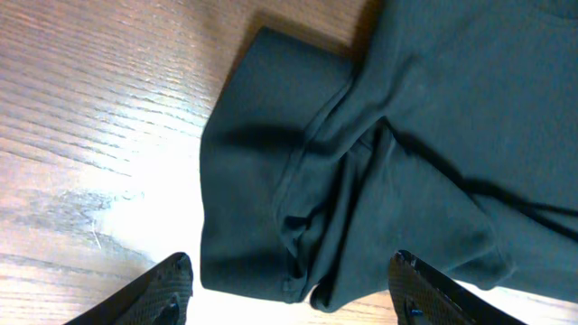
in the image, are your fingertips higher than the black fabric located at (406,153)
No.

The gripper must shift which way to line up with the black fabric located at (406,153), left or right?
Right.

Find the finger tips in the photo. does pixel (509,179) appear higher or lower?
Higher.

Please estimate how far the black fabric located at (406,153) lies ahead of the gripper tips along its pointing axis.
136 millimeters.

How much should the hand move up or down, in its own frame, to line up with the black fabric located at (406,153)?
21 millimeters down.

